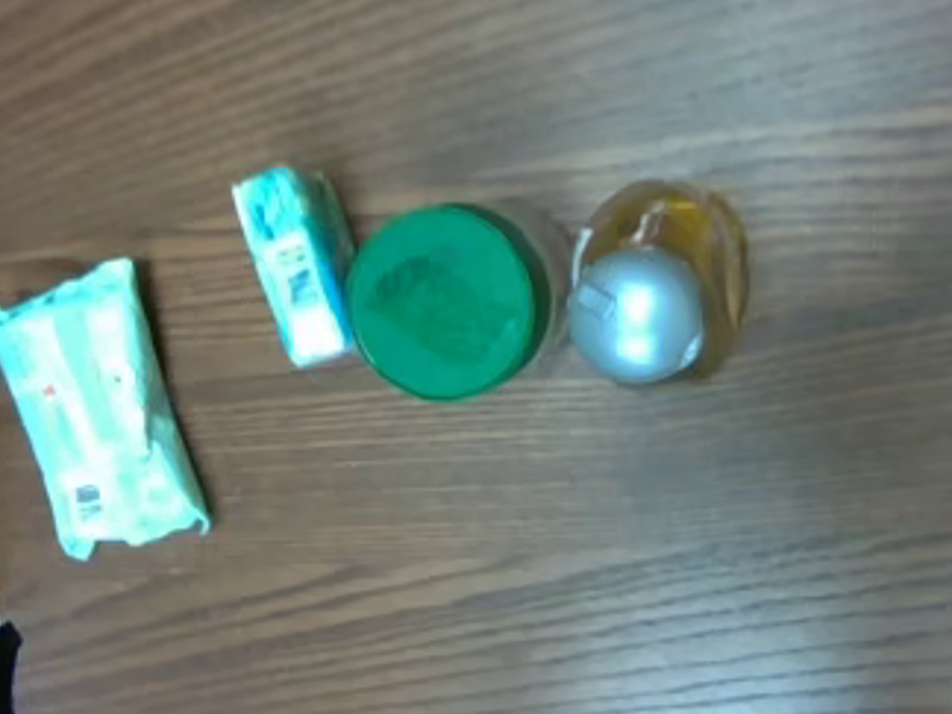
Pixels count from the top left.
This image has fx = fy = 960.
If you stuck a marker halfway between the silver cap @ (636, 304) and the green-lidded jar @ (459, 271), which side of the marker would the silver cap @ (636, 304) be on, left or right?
right
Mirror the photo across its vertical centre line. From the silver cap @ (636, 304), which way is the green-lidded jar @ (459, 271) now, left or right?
right
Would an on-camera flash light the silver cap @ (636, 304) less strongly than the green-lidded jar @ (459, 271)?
no
